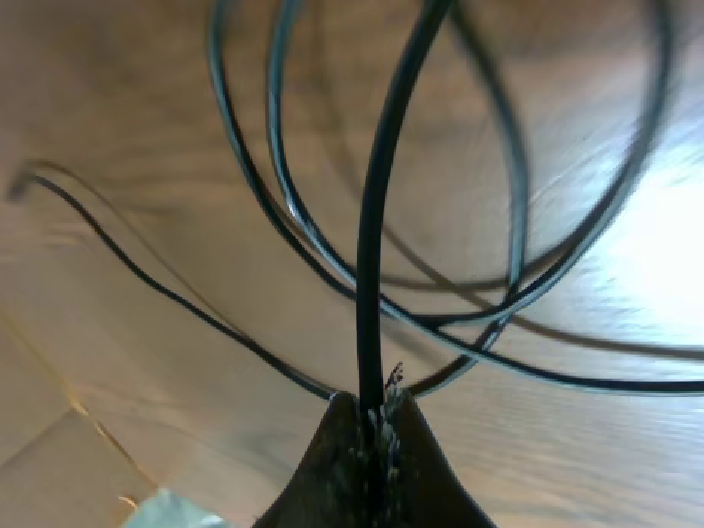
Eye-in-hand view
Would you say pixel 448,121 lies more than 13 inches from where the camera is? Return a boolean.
false

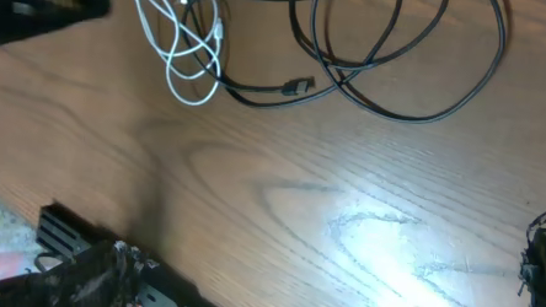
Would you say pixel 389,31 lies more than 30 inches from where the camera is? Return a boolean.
false

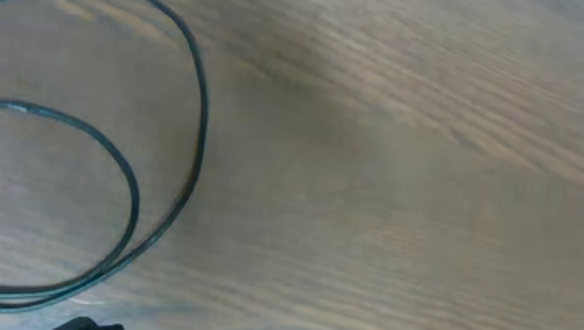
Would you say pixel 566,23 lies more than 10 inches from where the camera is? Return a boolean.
true

